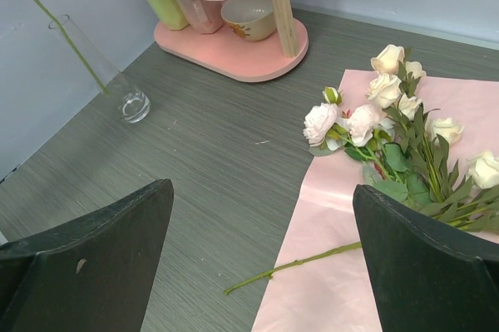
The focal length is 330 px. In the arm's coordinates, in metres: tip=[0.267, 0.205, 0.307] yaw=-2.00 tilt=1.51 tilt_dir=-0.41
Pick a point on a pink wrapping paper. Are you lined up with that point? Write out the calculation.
Pink wrapping paper: pixel (317, 308)
Where the gripper would land, going straight down: (326, 311)
Gap right in the picture ≈ -0.010 m
Gap up in the picture ≈ 0.004 m
Picture right, in the arm's axes = (cos(yaw), sin(yaw)) = (cos(-2.00), sin(-2.00)) = (-0.416, -0.909)
Picture up, in the arm's axes = (-sin(yaw), cos(yaw)) = (0.909, -0.416)
Move = gap right × picture right + gap up × picture up = -0.010 × (-0.416, -0.909) + 0.004 × (0.909, -0.416) = (0.008, 0.007) m
New position = tip + move = (0.267, 0.205) + (0.008, 0.007) = (0.275, 0.212) m
Length of the move = √(0.008² + 0.007²) = 0.011 m
Lined up (within 0.02 m)? 0.011 < 0.02, so yes
